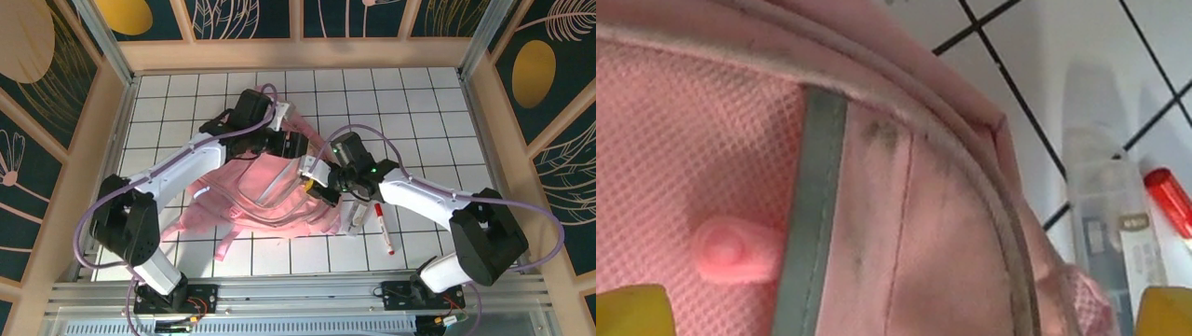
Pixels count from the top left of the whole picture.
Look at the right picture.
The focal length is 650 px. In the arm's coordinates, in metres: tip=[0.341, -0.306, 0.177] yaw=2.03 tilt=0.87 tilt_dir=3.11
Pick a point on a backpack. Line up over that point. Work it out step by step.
Backpack: at (616, 178)
Going straight down, the gripper lands at: (756, 297)
Gap right in the picture ≈ -0.033 m
Gap up in the picture ≈ 0.026 m
Picture right, in the arm's axes = (cos(yaw), sin(yaw)) = (cos(2.03), sin(2.03)) = (-0.443, 0.896)
Picture up, in the arm's axes = (-sin(yaw), cos(yaw)) = (-0.896, -0.443)
Move = gap right * picture right + gap up * picture up = -0.033 * (-0.443, 0.896) + 0.026 * (-0.896, -0.443) = (-0.009, -0.041) m
Target = tip + move = (0.341, -0.306) + (-0.009, -0.041) = (0.332, -0.347) m
Length of the move = sqrt((-0.009)^2 + (-0.041)^2) = 0.042 m
Already lined up (within 0.02 m)? 0.042 >= 0.02, so no
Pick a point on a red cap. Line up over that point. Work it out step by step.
Red cap: at (1188, 216)
Going straight down, the gripper lands at: (756, 297)
Gap right in the picture ≈ 0.255 m
Gap up in the picture ≈ 0.032 m
Picture right, in the arm's axes = (cos(yaw), sin(yaw)) = (cos(2.03), sin(2.03)) = (-0.443, 0.896)
Picture up, in the arm's axes = (-sin(yaw), cos(yaw)) = (-0.896, -0.443)
Move = gap right * picture right + gap up * picture up = 0.255 * (-0.443, 0.896) + 0.032 * (-0.896, -0.443) = (-0.142, 0.214) m
Target = tip + move = (0.341, -0.306) + (-0.142, 0.214) = (0.199, -0.092) m
Length of the move = sqrt((-0.142)^2 + 0.214^2) = 0.257 m
Already lined up (within 0.02 m)? 0.257 >= 0.02, so no
